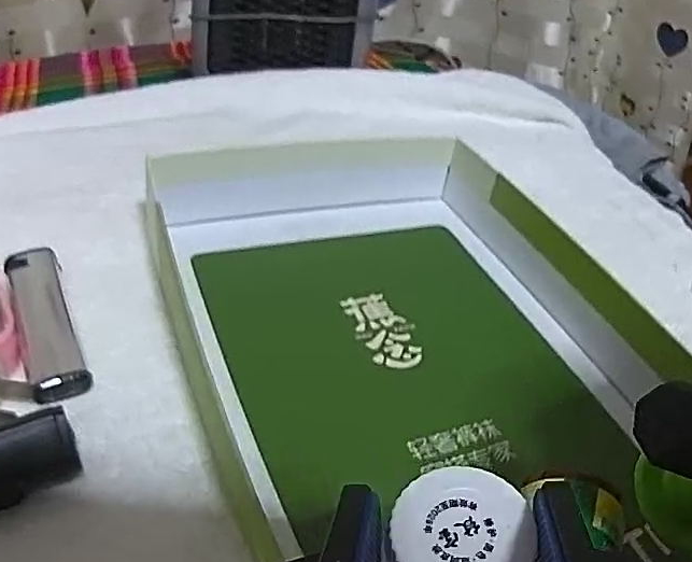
<question>Determine whether the spot at <497, 535> or the spot at <567, 354> is closer to the camera.</question>
<answer>The spot at <497, 535>.</answer>
<question>At what distance from the camera does the spot at <80, 463> appear?</question>
<answer>~16.8 cm.</answer>
<question>Tell me: the spot at <62, 187> or the spot at <428, 328>, which is nearer the camera?</question>
<answer>The spot at <428, 328>.</answer>
<question>How far away from the viewer does the spot at <40, 474> sit?</question>
<answer>~16.1 cm.</answer>
